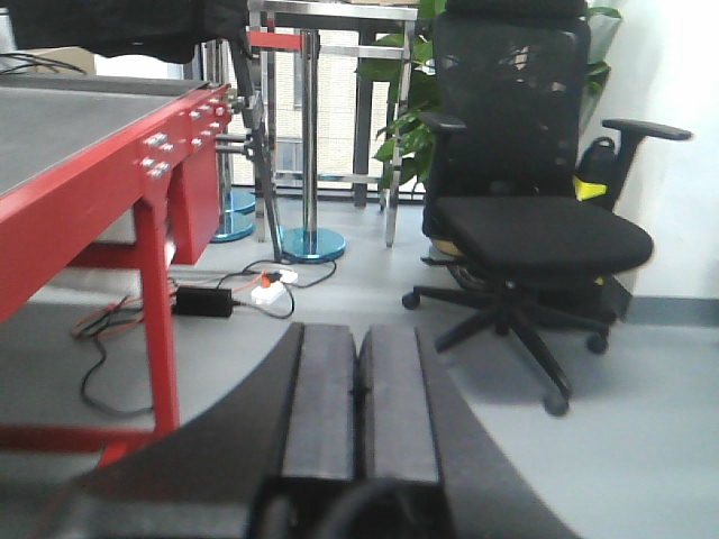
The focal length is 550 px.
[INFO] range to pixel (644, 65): 1.81 meters.
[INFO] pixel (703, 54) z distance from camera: 1.59 meters.
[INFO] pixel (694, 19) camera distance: 1.57 meters.
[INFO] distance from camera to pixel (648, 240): 1.39 meters.
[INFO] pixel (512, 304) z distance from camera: 1.62 meters.
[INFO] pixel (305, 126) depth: 2.10 meters.
